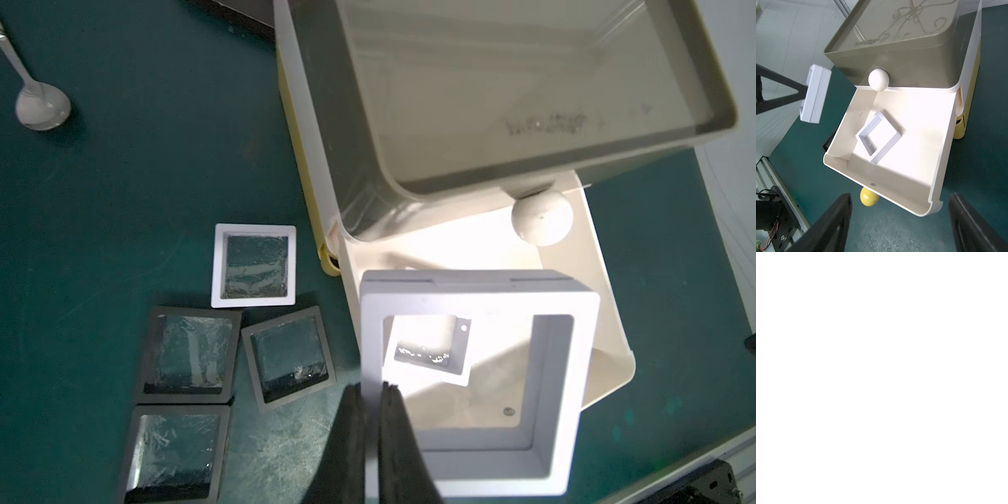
What translation, sideways and vertical only, points the jaws at the grey top tier at (908, 63) (mm)? Roughly is fine. Leave out the unit. Positive means left and up. -> -12, 73
the depth at the grey top tier at (908, 63) (mm)? Roughly is fine. Leave out the unit. -> 165
